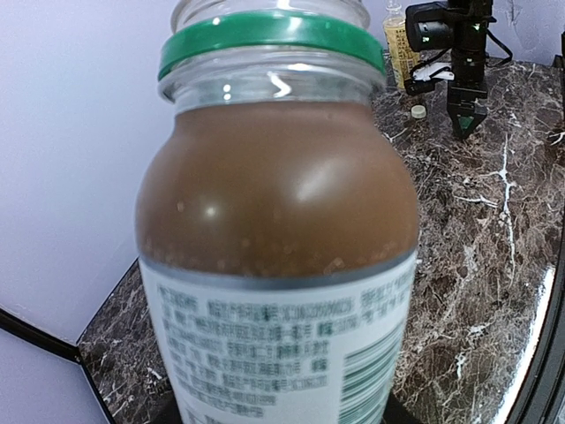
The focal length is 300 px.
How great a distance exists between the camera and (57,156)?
47.1 centimetres

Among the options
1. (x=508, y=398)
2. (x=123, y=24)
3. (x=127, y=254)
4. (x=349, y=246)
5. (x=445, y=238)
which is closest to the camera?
(x=349, y=246)

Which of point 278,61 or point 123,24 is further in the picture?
point 123,24

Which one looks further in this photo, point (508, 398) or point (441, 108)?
point (441, 108)

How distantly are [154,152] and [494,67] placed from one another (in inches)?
32.32

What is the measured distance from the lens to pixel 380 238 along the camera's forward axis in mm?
46

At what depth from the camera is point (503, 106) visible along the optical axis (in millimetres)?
456

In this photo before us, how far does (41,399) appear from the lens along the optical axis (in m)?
0.343

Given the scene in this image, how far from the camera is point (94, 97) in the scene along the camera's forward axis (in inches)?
19.34

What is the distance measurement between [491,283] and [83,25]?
78.9 cm

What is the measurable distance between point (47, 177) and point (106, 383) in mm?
406

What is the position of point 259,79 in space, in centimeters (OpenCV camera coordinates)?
(-0.3, -2.2, 4.7)

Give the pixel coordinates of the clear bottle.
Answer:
(278, 238)

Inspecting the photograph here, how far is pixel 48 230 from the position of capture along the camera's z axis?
48.8cm

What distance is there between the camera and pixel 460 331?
292 mm

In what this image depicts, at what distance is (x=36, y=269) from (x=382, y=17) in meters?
1.111

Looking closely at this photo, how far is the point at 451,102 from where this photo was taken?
397mm

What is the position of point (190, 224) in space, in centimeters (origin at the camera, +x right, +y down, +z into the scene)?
(-1.3, 0.2, 4.4)
